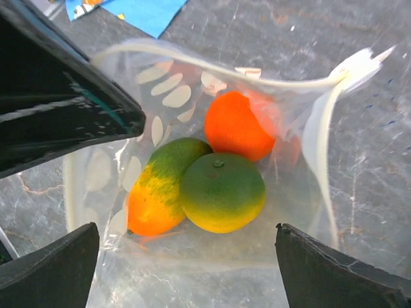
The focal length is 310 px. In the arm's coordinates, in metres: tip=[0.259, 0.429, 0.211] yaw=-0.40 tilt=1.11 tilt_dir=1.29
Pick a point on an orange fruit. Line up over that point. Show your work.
Orange fruit: at (238, 124)
Spot straight below the gripper: (228, 244)
Error right in the picture ≈ 0.020 m
Error up in the picture ≈ 0.103 m
Picture right, in the arm's axes = (cos(yaw), sin(yaw)) = (cos(-0.40), sin(-0.40)) = (0.921, -0.389)
Picture up, in the arm's axes = (-sin(yaw), cos(yaw)) = (0.389, 0.921)
Move = error right × picture right + error up × picture up = 0.020 × (0.921, -0.389) + 0.103 × (0.389, 0.921) = (0.058, 0.087) m
Target = tip + move = (0.259, 0.429) + (0.058, 0.087) = (0.317, 0.516) m
Length of the move = √(0.058² + 0.087²) = 0.105 m
Lined up before the move (within 0.02 m)? 0.105 ≥ 0.02, so no
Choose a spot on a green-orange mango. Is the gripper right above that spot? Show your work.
Green-orange mango: at (158, 195)
Spot straight below the gripper: (228, 244)
Error right in the picture ≈ -0.060 m
Error up in the picture ≈ 0.043 m
Picture right, in the arm's axes = (cos(yaw), sin(yaw)) = (cos(-0.40), sin(-0.40)) = (0.921, -0.389)
Picture up, in the arm's axes = (-sin(yaw), cos(yaw)) = (0.389, 0.921)
Move = error right × picture right + error up × picture up = -0.060 × (0.921, -0.389) + 0.043 × (0.389, 0.921) = (-0.039, 0.063) m
Target = tip + move = (0.259, 0.429) + (-0.039, 0.063) = (0.220, 0.492) m
Length of the move = √((-0.039)² + 0.063²) = 0.074 m
Lined up (within 0.02 m)? 0.074 ≥ 0.02, so no
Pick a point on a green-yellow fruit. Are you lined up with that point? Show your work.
Green-yellow fruit: at (222, 191)
Spot straight below the gripper: (228, 244)
Error right in the picture ≈ 0.004 m
Error up in the picture ≈ 0.041 m
Picture right, in the arm's axes = (cos(yaw), sin(yaw)) = (cos(-0.40), sin(-0.40)) = (0.921, -0.389)
Picture up, in the arm's axes = (-sin(yaw), cos(yaw)) = (0.389, 0.921)
Move = error right × picture right + error up × picture up = 0.004 × (0.921, -0.389) + 0.041 × (0.389, 0.921) = (0.020, 0.036) m
Target = tip + move = (0.259, 0.429) + (0.020, 0.036) = (0.279, 0.465) m
Length of the move = √(0.020² + 0.036²) = 0.041 m
Lined up (within 0.02 m)? 0.041 ≥ 0.02, so no
